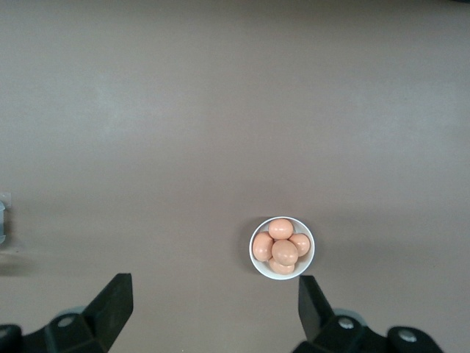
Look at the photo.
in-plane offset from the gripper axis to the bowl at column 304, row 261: right by 5.5 in, down by 5.4 in
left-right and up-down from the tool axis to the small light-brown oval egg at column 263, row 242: right by 2.5 in, down by 3.9 in
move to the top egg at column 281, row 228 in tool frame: right by 3.7 in, down by 2.8 in, forward by 13.5 in
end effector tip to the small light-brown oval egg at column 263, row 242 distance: 14.4 in
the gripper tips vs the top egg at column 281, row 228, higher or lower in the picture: lower
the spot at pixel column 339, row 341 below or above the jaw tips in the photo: below
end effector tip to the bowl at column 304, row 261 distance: 15.6 in
